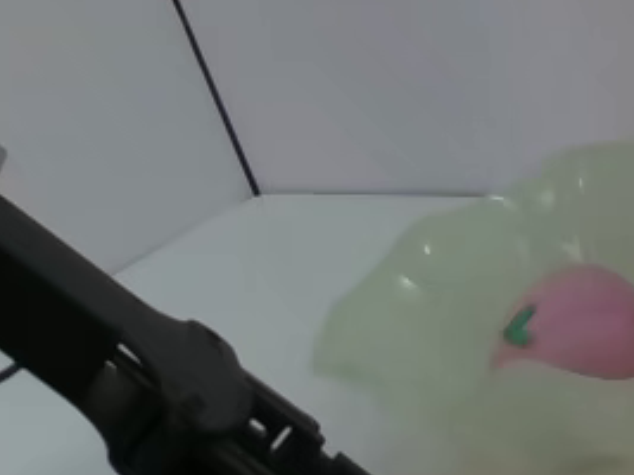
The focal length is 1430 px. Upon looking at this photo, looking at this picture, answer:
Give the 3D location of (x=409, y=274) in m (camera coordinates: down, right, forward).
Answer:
(0.015, 0.038, 0.601)

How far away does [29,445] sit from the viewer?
0.736 m

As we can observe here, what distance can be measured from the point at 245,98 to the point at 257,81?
0.028 metres

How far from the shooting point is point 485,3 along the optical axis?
2.389 ft

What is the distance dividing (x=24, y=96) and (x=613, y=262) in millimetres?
447

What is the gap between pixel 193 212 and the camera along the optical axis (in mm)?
989

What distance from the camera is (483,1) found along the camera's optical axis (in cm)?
72.7

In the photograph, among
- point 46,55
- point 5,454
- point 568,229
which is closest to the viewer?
point 568,229

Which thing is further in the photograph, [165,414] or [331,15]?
[331,15]

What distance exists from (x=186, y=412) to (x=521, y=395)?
130 millimetres

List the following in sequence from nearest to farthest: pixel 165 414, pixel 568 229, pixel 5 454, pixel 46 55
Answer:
1. pixel 165 414
2. pixel 568 229
3. pixel 5 454
4. pixel 46 55

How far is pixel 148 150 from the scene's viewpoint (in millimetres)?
967

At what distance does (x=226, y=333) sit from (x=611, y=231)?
237 mm

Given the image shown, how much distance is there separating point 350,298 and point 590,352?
118 millimetres

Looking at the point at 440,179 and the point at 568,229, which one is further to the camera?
the point at 440,179

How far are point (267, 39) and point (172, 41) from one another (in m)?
0.096

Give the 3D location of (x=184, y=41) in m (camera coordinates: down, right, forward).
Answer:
(-0.132, -0.089, 0.969)

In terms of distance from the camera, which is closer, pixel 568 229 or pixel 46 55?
pixel 568 229

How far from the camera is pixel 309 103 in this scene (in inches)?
35.18

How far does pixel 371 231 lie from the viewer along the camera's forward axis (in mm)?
843

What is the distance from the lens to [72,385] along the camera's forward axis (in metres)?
0.391

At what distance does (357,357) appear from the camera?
0.562 m

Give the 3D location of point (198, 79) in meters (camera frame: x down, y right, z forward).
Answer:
(-0.107, -0.081, 0.978)
